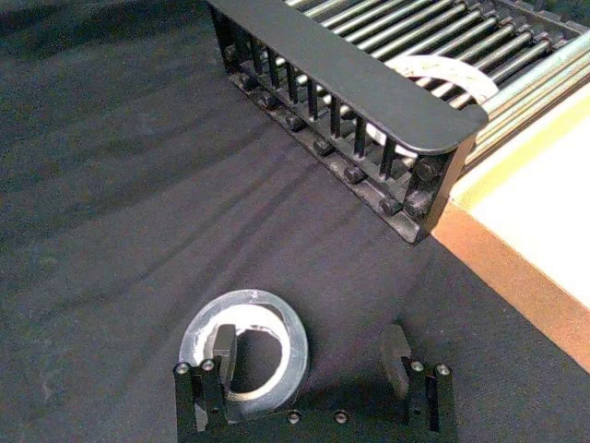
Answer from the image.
- Which is further into the scene, the spot at pixel (x=460, y=267) or the spot at pixel (x=459, y=161)?
- the spot at pixel (x=460, y=267)
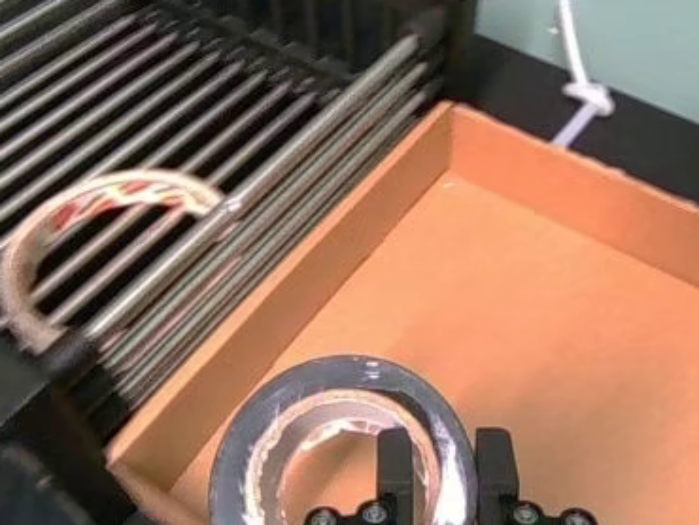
- Which is further into the scene, the spot at pixel (x=229, y=361) or the spot at pixel (x=176, y=50)?
- the spot at pixel (x=176, y=50)
